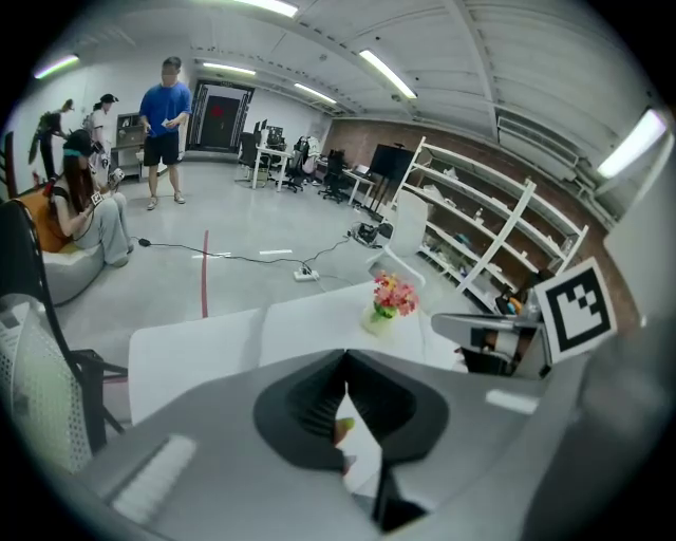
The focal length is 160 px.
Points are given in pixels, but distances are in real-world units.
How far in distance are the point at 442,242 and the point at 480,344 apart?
10.710ft

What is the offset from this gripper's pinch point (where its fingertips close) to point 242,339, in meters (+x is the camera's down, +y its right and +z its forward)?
(0.118, -0.254, 0.224)

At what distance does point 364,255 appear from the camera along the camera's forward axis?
1.917 metres

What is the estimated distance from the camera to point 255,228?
1523 mm

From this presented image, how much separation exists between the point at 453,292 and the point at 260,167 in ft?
13.878

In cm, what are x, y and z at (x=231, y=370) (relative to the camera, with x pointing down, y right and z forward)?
(21.9, -24.2, 27.1)

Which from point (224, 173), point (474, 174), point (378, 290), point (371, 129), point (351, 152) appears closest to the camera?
point (378, 290)

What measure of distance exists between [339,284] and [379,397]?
124.7 cm

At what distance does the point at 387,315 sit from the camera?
0.470m

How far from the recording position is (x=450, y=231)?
8.541 ft

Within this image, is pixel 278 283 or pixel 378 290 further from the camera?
pixel 278 283

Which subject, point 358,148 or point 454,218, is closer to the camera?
point 454,218

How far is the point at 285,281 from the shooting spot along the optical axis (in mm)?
1128

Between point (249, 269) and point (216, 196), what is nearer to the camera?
point (249, 269)

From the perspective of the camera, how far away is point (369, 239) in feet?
7.350

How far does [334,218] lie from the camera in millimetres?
2611

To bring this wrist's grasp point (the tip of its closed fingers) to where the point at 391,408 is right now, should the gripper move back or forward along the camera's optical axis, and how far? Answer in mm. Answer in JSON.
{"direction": "back", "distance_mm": 43}

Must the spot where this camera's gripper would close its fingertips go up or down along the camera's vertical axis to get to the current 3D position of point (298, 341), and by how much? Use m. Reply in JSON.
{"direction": "down", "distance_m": 0.137}

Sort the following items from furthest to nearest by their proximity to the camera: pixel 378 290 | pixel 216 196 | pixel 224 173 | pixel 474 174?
pixel 224 173, pixel 474 174, pixel 216 196, pixel 378 290

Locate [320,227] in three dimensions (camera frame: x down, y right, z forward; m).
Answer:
(-0.572, -0.302, 2.103)

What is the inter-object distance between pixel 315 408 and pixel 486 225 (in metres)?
3.410

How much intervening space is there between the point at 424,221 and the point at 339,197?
3221 mm

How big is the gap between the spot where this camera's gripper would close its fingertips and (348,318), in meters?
0.419

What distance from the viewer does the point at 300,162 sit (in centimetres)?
276.4

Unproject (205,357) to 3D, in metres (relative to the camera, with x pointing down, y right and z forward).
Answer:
(0.196, -0.306, 0.262)

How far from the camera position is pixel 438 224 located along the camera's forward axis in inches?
107.50

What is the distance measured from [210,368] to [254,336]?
0.417 ft
